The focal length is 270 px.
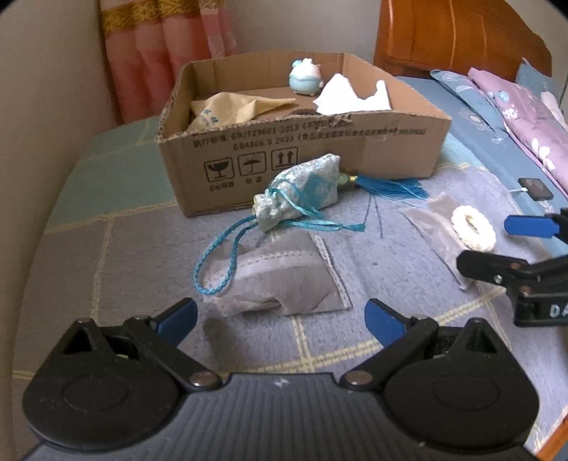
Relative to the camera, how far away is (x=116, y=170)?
0.856 feet

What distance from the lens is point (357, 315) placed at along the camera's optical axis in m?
0.16

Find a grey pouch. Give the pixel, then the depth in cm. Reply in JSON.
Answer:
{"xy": [284, 279], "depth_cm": 15.0}

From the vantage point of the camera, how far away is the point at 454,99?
2.438 feet

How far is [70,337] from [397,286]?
0.19 metres

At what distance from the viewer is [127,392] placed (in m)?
0.05

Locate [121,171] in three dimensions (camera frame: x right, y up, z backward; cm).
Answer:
(-18.4, 7.8, -25.9)

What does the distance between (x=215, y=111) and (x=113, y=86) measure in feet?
1.56

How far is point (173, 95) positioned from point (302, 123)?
0.14 metres

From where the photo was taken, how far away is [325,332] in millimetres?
156

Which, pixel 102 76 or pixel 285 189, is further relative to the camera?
pixel 102 76

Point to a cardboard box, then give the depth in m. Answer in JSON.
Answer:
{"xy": [355, 149], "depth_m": 0.197}

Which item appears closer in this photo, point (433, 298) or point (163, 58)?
point (433, 298)

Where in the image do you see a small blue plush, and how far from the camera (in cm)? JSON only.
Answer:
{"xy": [305, 78], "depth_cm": 31.2}

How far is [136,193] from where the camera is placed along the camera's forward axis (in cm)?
23.4

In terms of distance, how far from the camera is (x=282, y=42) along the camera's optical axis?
824 mm

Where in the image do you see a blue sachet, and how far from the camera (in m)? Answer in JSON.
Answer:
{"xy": [305, 191], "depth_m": 0.192}

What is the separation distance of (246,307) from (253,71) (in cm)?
34.7

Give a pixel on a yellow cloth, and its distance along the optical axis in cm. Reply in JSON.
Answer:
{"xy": [234, 107], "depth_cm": 27.6}

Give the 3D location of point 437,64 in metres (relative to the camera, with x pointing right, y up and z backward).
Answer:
(0.673, 0.752, -0.805)

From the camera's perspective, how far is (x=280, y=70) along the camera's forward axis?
13.57 inches

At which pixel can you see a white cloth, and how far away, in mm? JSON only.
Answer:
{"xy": [350, 95], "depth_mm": 275}

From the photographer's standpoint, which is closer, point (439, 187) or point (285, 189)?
point (285, 189)
